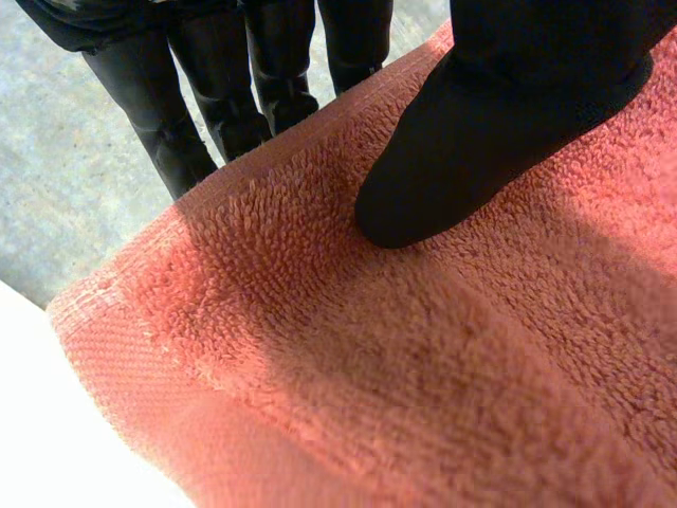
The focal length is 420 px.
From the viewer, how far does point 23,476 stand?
0.984ft

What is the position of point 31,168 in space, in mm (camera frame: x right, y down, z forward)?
(-374, -108, 500)

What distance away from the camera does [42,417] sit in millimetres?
351

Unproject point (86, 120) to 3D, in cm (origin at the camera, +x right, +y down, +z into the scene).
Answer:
(-30.8, -16.7, 50.1)

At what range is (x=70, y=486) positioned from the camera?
1.037 feet

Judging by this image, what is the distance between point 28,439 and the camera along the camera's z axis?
1.066 feet

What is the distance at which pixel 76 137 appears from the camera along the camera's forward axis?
1.650 feet

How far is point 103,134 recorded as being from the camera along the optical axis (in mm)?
510

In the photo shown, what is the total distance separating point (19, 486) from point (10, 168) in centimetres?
37.6

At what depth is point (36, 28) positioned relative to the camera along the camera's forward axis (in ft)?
1.541

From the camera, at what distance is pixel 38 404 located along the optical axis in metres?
0.357

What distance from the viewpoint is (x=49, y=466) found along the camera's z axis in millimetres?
319

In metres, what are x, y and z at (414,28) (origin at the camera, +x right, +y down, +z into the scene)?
(0.103, -0.319, 0.572)
